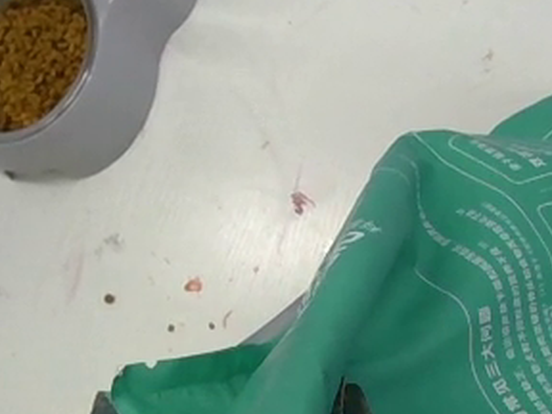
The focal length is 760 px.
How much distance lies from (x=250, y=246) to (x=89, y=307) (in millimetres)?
129

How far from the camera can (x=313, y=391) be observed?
0.382 feet

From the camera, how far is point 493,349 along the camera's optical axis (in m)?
0.168

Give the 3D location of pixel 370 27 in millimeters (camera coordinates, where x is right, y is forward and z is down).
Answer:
(65, 522, -120)

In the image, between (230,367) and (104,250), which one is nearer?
(230,367)

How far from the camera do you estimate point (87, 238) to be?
565 millimetres

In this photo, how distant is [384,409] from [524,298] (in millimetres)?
48

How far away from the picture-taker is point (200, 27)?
0.574m

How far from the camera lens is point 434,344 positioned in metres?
0.163

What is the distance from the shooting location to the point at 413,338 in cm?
16.1

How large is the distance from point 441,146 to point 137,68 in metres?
0.399

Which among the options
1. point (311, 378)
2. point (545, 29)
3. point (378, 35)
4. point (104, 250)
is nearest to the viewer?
point (311, 378)

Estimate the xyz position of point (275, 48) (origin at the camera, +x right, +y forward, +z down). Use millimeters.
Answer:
(1, 546, -109)

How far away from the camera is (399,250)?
160mm

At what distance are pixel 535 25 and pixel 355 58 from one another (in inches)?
4.69

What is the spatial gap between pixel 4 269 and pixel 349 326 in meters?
0.500

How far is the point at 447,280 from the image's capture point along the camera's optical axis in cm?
17.0

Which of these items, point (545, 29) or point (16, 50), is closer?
point (545, 29)

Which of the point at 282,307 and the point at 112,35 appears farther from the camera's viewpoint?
the point at 112,35

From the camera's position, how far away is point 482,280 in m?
0.172

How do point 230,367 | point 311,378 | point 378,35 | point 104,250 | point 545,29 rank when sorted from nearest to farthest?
1. point 311,378
2. point 230,367
3. point 545,29
4. point 378,35
5. point 104,250

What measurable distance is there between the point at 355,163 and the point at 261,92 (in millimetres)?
89

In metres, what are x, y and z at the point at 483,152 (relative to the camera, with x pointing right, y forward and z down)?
(0.055, 0.197, -0.014)
